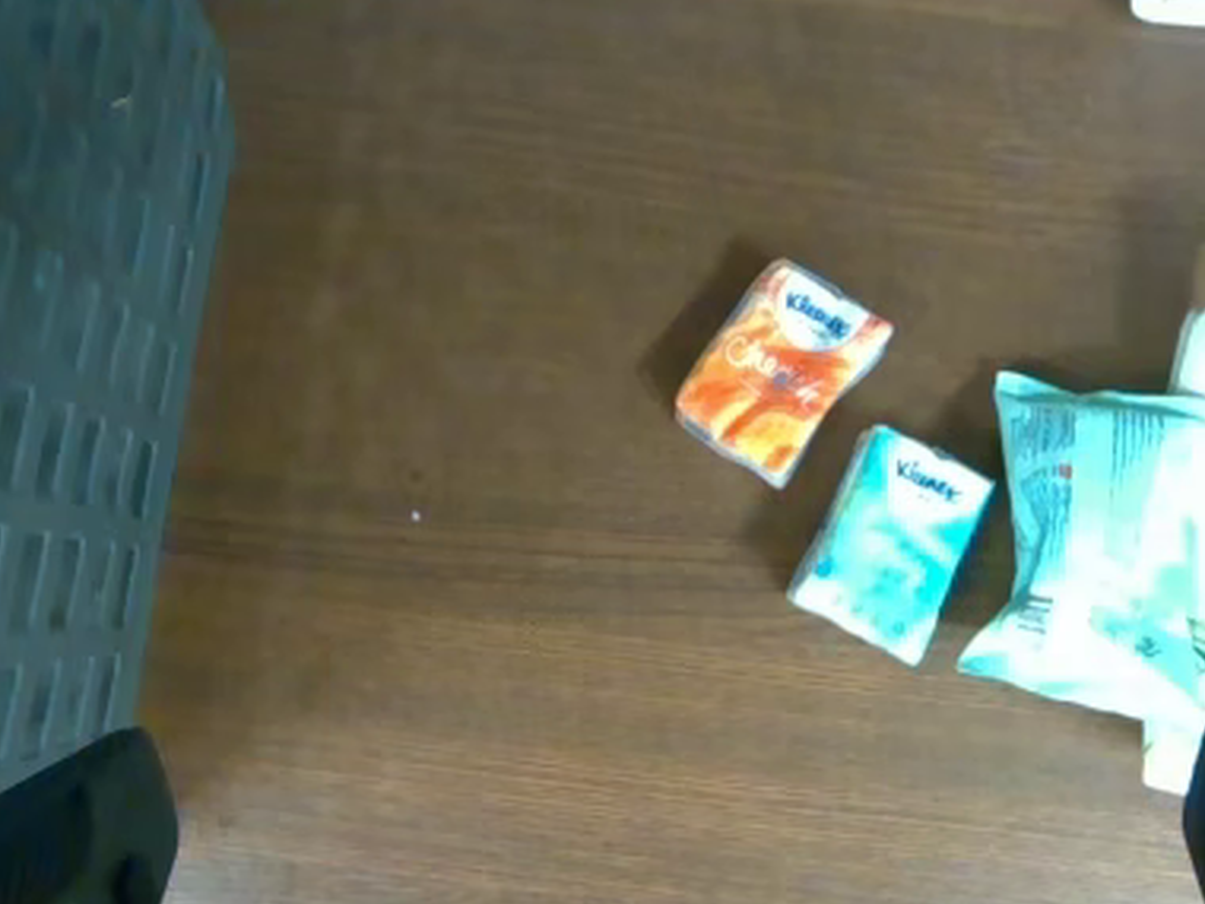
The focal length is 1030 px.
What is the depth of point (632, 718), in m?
0.392
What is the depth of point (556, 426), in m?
0.413
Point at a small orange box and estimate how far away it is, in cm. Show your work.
Location: (794, 350)
Edges: (720, 452), (840, 288)
Size in the image = sqrt((840 - 720)**2 + (452 - 288)**2) = 203 px
Physical size ~ 8.0 cm
Depth = focal length * physical size / size in the image = 1030 * 8.0 / 203 = 40.6 cm
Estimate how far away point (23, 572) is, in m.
0.292
